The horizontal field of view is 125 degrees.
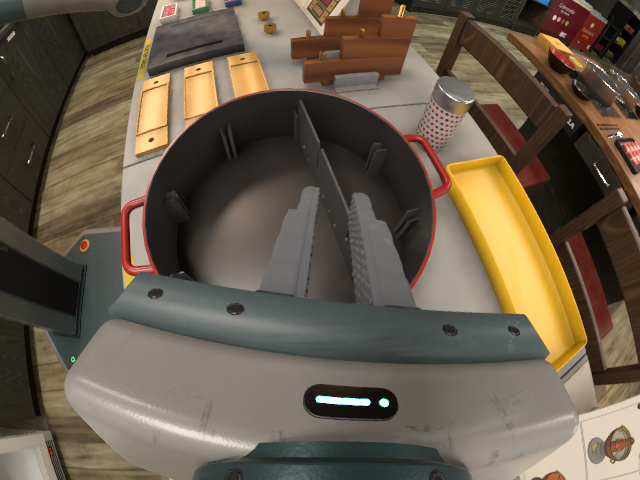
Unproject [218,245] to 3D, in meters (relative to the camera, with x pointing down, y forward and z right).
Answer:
(0.006, 0.327, -0.118)

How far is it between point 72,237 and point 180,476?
1570 millimetres

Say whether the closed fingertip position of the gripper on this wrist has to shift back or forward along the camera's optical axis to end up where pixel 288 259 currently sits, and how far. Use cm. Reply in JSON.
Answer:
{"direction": "back", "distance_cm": 9.1}

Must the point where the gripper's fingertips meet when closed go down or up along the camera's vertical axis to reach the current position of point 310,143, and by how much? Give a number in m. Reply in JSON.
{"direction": "up", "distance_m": 0.090}

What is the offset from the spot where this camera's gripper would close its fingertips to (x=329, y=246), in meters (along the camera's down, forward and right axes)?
(0.032, 0.129, 0.001)

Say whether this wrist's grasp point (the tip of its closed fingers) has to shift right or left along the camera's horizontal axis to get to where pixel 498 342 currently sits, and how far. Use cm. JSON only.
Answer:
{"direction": "right", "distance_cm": 4.1}

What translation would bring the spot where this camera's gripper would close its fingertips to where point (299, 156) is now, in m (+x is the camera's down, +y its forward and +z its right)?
(-0.088, 0.176, -0.038)

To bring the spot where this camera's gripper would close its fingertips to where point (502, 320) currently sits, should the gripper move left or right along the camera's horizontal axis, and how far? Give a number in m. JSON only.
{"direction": "right", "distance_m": 0.048}

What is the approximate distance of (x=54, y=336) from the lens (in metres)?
0.679

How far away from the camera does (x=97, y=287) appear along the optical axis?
0.767m

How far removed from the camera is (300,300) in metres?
0.079

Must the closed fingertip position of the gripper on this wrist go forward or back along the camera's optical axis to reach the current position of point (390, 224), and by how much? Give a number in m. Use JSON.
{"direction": "forward", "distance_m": 0.146}

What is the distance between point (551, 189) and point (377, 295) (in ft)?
5.080

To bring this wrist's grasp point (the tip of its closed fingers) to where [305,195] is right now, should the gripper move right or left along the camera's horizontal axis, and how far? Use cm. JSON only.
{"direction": "left", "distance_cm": 1.9}

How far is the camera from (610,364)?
990 mm

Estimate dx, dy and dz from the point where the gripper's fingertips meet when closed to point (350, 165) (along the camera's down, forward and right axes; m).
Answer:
(-0.075, 0.176, 0.031)

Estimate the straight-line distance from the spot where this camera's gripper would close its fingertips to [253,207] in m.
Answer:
0.169

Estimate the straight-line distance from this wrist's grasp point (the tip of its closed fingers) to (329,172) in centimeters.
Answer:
9.5

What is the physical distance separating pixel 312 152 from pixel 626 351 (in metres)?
2.216

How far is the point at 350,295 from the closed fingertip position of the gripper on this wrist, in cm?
14.0
